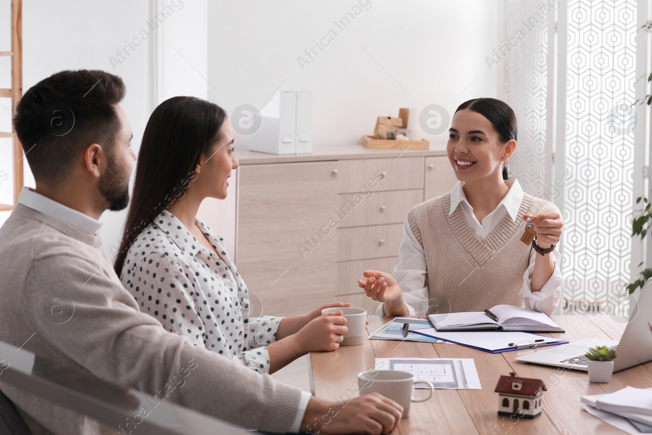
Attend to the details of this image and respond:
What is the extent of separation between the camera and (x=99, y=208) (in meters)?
1.42

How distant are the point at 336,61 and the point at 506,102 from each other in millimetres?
1147

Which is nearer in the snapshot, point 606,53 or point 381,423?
point 381,423

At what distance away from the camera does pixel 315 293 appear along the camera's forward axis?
425 centimetres

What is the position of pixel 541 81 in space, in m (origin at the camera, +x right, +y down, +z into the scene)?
(1.33, -0.84, 4.42)

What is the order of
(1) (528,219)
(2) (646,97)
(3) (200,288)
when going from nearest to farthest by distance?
(3) (200,288) → (1) (528,219) → (2) (646,97)

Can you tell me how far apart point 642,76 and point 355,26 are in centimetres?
184

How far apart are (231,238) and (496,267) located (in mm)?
1987

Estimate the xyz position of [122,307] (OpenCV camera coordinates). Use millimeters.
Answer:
(-344, 152, 1237)

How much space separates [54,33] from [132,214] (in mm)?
2578

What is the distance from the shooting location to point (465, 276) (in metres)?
2.39

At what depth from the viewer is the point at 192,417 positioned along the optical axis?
0.67m

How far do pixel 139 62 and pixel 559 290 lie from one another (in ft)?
9.45

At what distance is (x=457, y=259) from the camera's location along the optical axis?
7.89 feet

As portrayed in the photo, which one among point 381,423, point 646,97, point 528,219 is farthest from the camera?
point 646,97

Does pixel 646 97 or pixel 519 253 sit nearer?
pixel 519 253

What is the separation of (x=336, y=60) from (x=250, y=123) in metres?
0.81

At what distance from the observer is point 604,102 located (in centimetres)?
406

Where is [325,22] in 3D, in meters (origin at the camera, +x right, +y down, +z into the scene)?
(0.00, -1.26, 4.68)

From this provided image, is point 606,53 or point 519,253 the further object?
point 606,53

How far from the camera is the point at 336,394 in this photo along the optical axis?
1510 millimetres

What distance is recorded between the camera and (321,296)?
428 centimetres

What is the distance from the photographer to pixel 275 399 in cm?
130
